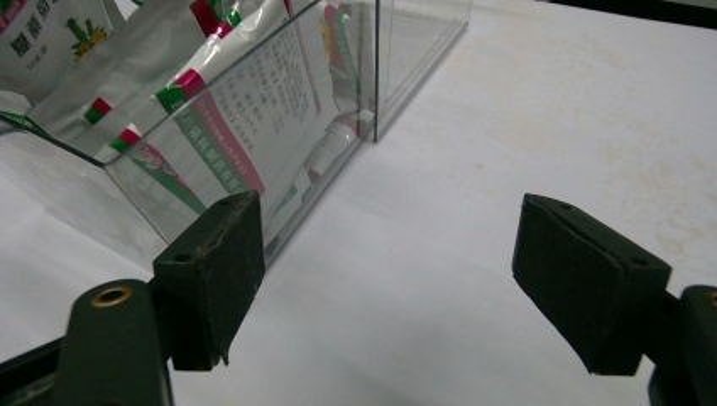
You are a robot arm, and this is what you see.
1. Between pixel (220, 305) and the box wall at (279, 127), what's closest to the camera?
Pixel (220, 305) sits closer.
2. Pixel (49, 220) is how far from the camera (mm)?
I'd estimate 200 millimetres.
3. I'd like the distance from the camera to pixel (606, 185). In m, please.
Its depth is about 0.212 metres.
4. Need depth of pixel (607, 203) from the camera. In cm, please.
Roughly 20.4 centimetres.
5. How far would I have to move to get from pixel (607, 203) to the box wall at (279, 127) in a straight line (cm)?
About 18.3 centimetres, straight-line.
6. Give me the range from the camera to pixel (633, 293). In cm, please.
Estimated at 6.6 centimetres.
